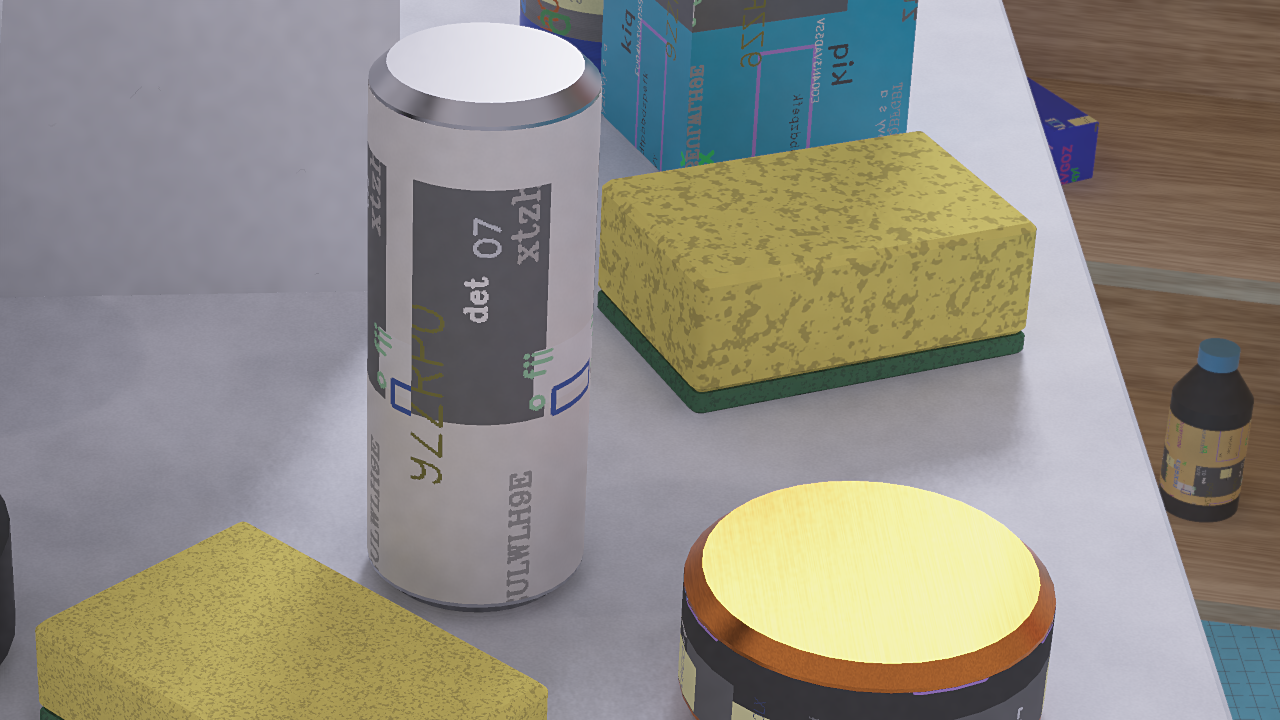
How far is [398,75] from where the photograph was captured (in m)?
0.728

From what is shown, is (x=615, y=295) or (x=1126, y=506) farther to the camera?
(x=615, y=295)

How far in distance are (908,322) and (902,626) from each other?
0.586 feet

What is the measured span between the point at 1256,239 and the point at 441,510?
62.25 inches

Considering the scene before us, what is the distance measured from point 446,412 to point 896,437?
16.0 cm

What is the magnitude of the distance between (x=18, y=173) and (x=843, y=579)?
0.286m

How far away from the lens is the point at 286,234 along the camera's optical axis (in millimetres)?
913

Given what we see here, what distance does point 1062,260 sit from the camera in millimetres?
960

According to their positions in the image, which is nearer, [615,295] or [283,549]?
[283,549]

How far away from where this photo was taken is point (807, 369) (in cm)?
87.8

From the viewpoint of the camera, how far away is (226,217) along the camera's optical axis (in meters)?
0.908

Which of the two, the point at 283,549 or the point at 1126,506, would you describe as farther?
the point at 1126,506

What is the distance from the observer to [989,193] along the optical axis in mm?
904

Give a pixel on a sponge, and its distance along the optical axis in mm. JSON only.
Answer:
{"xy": [813, 269], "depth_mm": 863}

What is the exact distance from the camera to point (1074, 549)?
81.9 centimetres

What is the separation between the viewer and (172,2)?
0.875 meters

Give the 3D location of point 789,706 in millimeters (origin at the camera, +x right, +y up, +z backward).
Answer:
(33, -76, -714)

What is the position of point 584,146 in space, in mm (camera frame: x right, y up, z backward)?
(-12, 48, -733)
